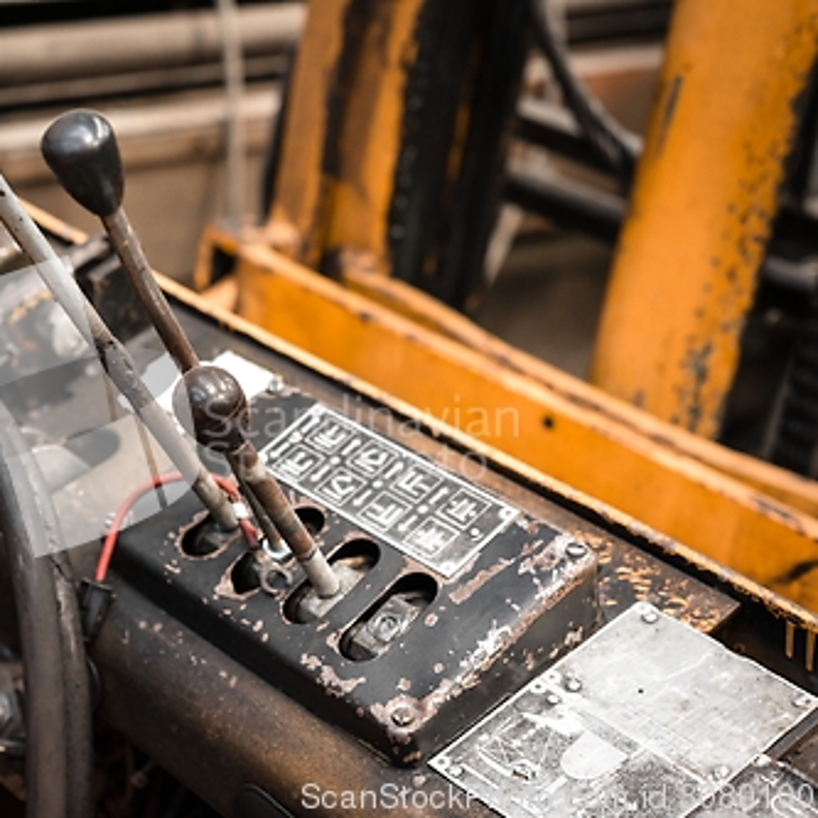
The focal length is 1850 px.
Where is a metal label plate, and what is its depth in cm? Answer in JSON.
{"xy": [386, 490], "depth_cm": 116.3}
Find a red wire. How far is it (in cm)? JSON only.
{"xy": [136, 497], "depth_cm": 118.8}
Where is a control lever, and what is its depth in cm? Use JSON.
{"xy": [101, 195], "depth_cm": 99.3}
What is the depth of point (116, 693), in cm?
116.2
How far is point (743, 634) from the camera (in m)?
1.14
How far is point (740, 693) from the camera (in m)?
1.06
